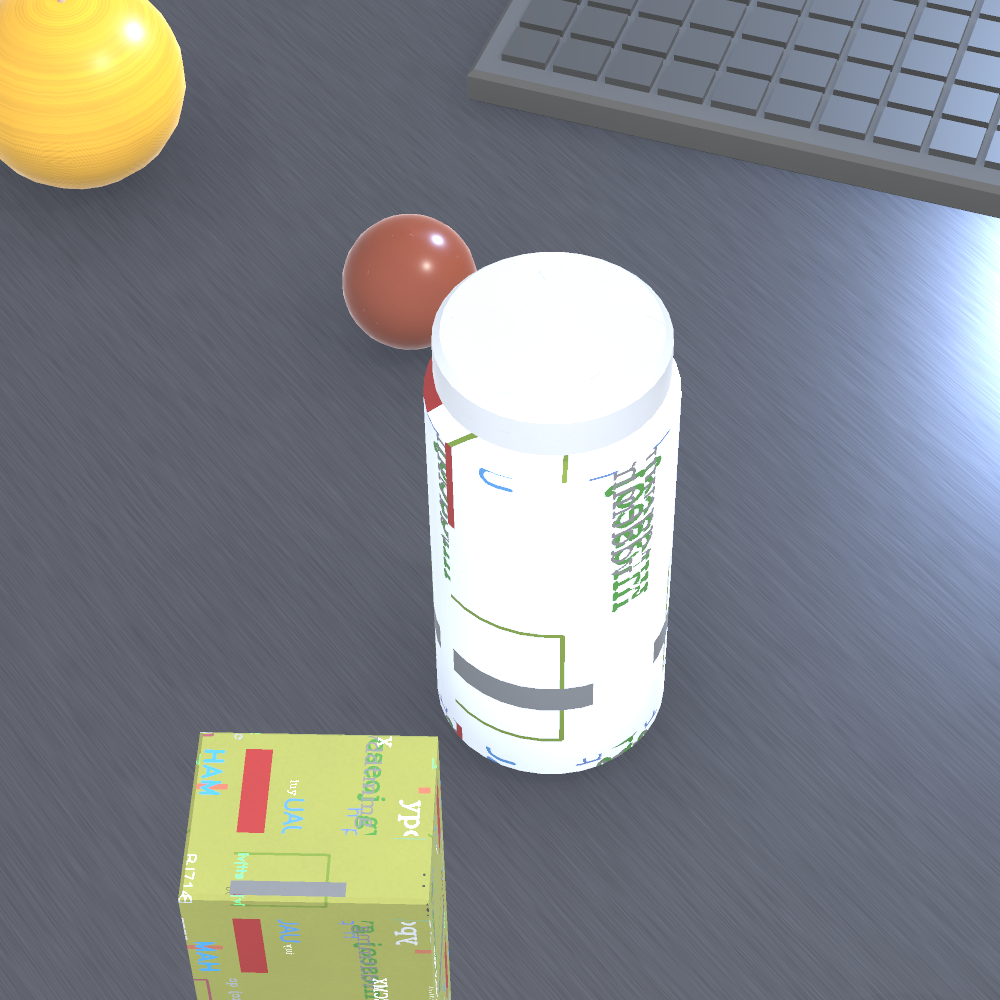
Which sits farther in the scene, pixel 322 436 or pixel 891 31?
pixel 891 31

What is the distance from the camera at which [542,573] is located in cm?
64.6

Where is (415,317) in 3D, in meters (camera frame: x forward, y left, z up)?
(0.800, 0.026, 0.057)

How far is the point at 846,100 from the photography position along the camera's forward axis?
88.0 centimetres

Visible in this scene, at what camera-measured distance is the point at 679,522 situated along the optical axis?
2.554 ft

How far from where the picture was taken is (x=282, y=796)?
0.493m

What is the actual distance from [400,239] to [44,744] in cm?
19.3

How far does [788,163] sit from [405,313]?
0.523 ft

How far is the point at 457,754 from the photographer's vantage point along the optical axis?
28.46 inches

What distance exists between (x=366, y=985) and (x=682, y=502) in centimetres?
31.0

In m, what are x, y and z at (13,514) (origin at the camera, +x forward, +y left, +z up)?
(0.784, 0.148, -0.004)

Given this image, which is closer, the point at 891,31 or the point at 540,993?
the point at 540,993

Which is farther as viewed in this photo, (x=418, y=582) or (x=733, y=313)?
(x=733, y=313)

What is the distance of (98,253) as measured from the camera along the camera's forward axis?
0.859 meters

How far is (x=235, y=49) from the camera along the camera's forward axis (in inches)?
36.56

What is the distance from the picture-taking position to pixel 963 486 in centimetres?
78.7

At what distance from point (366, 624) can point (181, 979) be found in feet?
0.414
